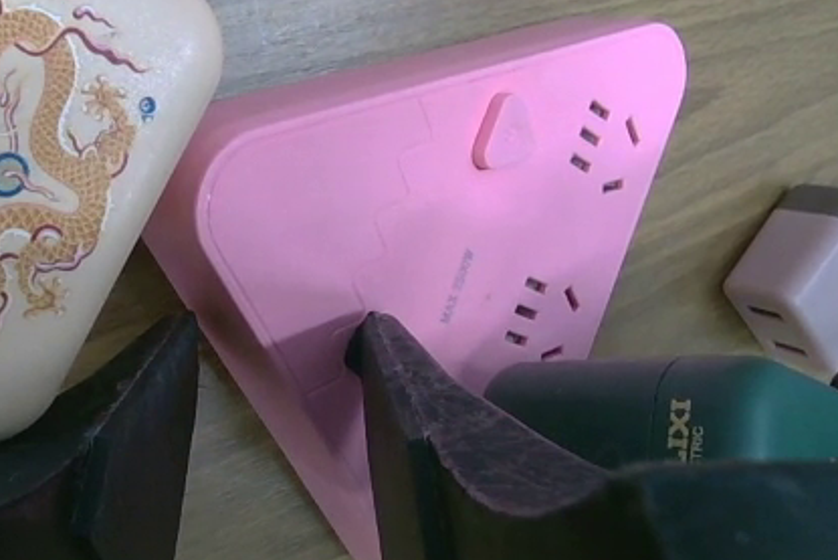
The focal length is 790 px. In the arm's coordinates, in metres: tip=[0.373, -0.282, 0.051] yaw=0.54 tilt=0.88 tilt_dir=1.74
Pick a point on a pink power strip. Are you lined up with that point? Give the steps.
Pink power strip: pixel (457, 191)
Going straight down, the gripper lands at: (277, 328)
Gap right in the image ≈ 0.036 m
Gap up in the image ≈ 0.025 m
Image right, in the arm's axes = (cos(yaw), sin(yaw)) = (cos(0.54), sin(0.54)) = (0.858, 0.514)
Image up, in the arm's axes = (-sin(yaw), cos(yaw)) = (-0.514, 0.858)
Move = gap right × image right + gap up × image up = 0.036 × (0.858, 0.514) + 0.025 × (-0.514, 0.858) = (0.018, 0.040) m
Target = tip + move = (0.373, -0.282) + (0.018, 0.040) = (0.391, -0.242) m
Length of the move = √(0.018² + 0.040²) = 0.044 m
Lined up (within 0.02 m)? 0.044 ≥ 0.02, so no
